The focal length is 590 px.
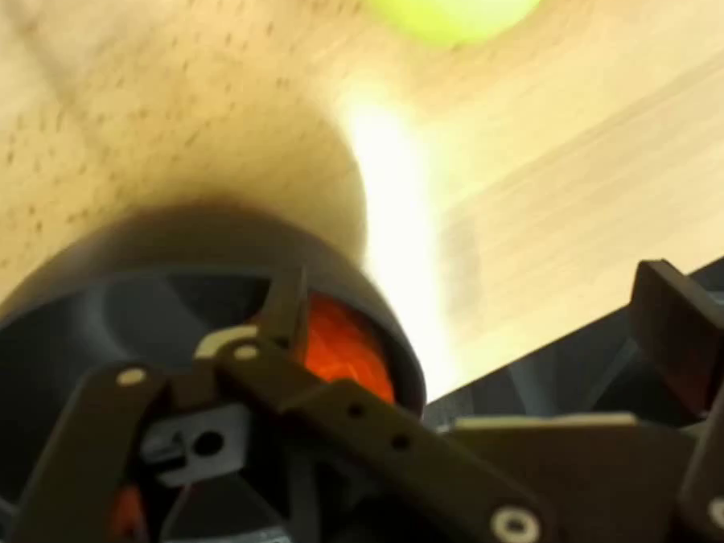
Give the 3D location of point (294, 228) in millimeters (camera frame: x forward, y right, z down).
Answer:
(218, -25, -16)

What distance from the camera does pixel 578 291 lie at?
1.000ft

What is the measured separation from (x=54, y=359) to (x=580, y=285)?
0.25m

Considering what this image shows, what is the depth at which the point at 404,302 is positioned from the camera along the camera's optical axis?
0.954 ft

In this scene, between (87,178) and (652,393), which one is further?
(652,393)

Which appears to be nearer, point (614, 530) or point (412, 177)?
point (614, 530)

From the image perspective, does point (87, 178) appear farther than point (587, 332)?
No

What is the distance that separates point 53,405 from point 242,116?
153 mm

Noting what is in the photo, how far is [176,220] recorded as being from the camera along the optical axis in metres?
0.20

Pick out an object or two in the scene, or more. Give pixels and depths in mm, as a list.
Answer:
- black bowl [39, 363]: 248 mm

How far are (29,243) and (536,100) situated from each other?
20.5 centimetres

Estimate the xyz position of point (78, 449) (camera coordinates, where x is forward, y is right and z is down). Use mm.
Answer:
(87, -41, 26)

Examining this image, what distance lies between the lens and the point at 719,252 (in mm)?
301

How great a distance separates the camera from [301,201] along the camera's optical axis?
24.2 centimetres

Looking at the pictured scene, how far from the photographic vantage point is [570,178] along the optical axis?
0.839 feet

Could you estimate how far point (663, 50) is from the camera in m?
0.22

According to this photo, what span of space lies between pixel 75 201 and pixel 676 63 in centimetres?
23.7

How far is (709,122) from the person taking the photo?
24.7 cm
